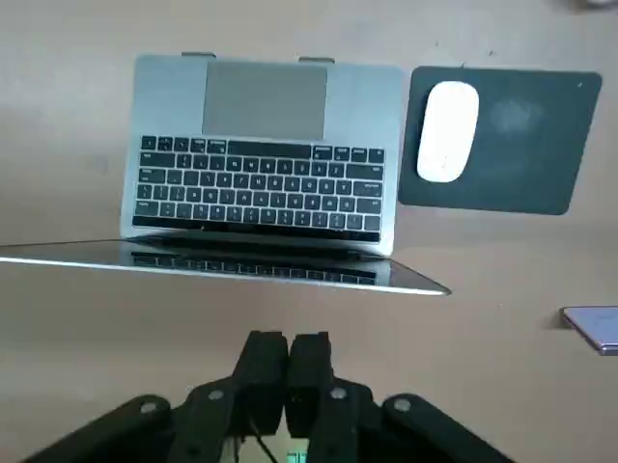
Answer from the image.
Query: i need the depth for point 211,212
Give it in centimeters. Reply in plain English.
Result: The camera sees point 211,212 at a depth of 41.5 centimeters.
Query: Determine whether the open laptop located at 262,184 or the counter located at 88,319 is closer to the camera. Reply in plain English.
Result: Between the open laptop located at 262,184 and the counter located at 88,319, the lens is nearest to the open laptop.
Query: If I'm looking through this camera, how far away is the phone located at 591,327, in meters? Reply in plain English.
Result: Relative to the camera, the phone located at 591,327 sits at a depth of 0.449 meters.
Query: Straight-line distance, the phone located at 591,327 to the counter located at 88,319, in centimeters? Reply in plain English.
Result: The segment joining the phone located at 591,327 and the counter located at 88,319 has a length of 69.8 centimeters.
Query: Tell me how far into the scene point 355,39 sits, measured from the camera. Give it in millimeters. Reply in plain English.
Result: Along the camera's viewing axis, point 355,39 is 422 millimeters out.
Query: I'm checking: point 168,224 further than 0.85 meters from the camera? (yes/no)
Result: No
